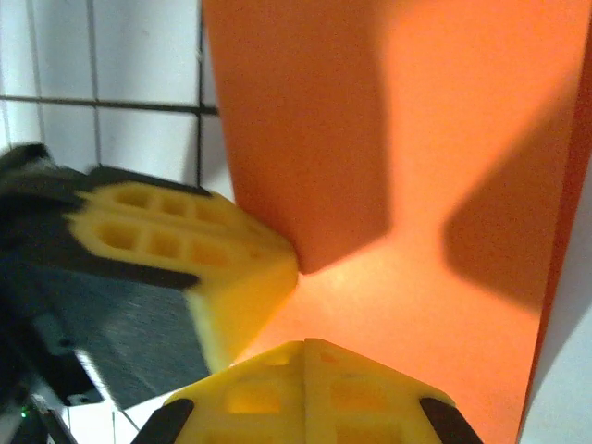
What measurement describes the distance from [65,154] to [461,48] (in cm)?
25.7

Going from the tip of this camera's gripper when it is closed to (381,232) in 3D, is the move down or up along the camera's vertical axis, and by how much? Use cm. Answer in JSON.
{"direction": "up", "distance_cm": 3.3}

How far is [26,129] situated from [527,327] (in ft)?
1.191

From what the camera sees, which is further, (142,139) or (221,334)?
(142,139)

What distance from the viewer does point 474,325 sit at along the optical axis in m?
0.088

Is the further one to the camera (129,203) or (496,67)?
(129,203)

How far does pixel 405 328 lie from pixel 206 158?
98 mm

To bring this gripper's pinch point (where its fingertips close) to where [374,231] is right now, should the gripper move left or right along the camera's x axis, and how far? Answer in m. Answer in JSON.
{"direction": "right", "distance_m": 0.020}

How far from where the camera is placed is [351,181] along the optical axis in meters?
0.103

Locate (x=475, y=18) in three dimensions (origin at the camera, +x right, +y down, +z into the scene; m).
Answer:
(0.038, -0.044, 0.076)

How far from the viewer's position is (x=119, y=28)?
17.6 cm

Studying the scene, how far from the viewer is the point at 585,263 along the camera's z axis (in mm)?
72

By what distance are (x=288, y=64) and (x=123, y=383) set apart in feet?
0.339

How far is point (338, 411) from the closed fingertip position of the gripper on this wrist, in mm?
33

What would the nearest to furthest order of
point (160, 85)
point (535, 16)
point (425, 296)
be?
point (535, 16)
point (425, 296)
point (160, 85)

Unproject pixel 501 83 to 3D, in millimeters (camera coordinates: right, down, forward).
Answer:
(43, -30, 75)

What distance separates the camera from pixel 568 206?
0.072 meters

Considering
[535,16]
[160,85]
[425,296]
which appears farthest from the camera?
[160,85]

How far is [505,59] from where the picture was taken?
74 millimetres

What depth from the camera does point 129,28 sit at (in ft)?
0.557

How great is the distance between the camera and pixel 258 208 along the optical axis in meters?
0.129

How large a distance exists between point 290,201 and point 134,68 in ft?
0.375

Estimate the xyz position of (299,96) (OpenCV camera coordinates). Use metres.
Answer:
(0.001, -0.038, 0.108)

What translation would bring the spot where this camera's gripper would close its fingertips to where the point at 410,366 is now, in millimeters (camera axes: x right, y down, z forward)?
(30, 5, 8)

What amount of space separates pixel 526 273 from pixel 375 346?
47mm

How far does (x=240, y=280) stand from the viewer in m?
0.096

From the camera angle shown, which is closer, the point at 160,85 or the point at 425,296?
the point at 425,296
